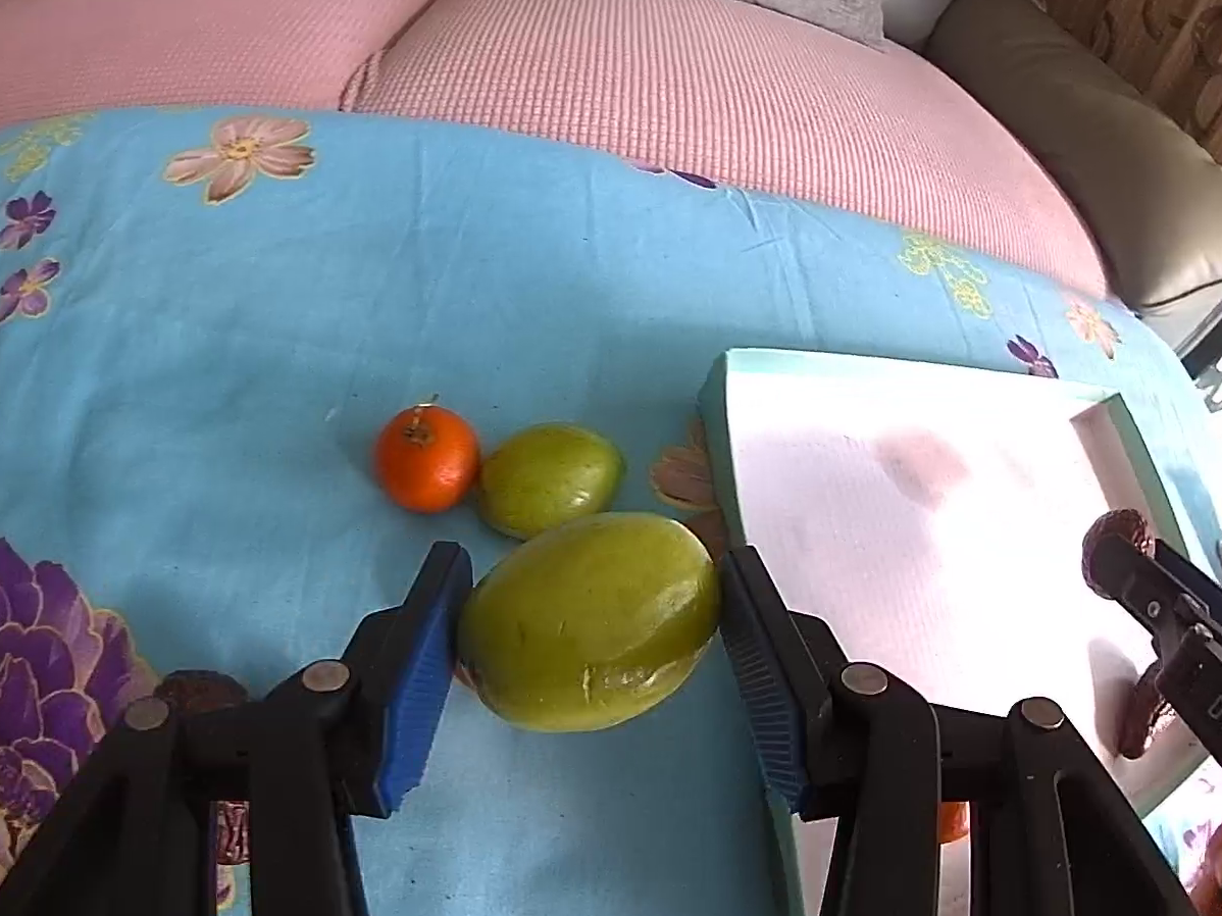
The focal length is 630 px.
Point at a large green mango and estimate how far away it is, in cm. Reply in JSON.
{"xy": [590, 623], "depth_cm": 9.3}
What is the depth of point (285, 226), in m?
0.260
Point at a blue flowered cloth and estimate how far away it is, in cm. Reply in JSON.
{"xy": [169, 327], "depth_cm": 21.6}
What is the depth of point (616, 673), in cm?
9.2
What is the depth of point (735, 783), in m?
0.164
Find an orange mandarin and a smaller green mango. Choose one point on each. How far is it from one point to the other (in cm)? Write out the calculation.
Orange mandarin: at (426, 457), depth: about 18.7 cm
Smaller green mango: at (552, 477), depth: about 18.9 cm
Gap in the image plane: about 3.9 cm
Depth gap = 18.9 - 18.7 = 0.2 cm
Total distance = sqrt(gap in the image plane^2 + depth gap^2) = sqrt(3.9^2 + 0.2^2) = 3.9 cm
